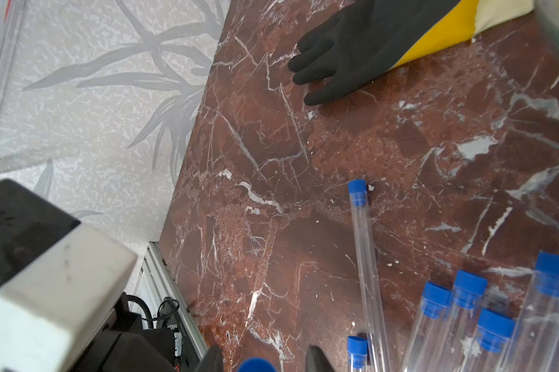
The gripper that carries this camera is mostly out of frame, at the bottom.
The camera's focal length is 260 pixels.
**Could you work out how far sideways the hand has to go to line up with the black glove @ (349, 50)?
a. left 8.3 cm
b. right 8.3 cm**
b

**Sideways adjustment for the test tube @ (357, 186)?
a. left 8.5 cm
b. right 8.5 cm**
b

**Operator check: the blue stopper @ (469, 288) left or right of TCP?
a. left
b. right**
b

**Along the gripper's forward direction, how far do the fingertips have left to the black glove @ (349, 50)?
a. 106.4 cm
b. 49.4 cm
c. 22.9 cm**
c

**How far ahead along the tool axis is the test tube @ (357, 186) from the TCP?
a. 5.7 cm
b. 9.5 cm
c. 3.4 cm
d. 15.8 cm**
d

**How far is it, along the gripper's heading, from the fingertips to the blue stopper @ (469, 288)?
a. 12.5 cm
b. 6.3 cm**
b

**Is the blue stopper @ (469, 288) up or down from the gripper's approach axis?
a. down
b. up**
a

